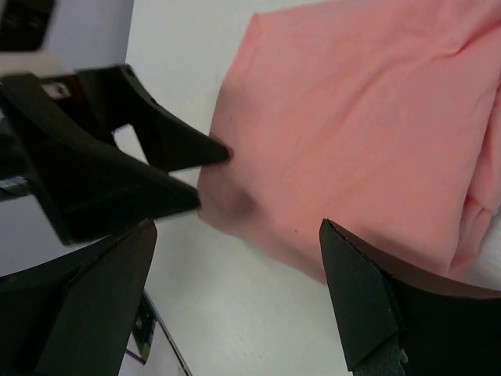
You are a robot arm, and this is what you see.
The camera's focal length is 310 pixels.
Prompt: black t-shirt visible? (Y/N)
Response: N.

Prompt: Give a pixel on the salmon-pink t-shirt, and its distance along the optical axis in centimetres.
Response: <352, 132>, 20.9 centimetres

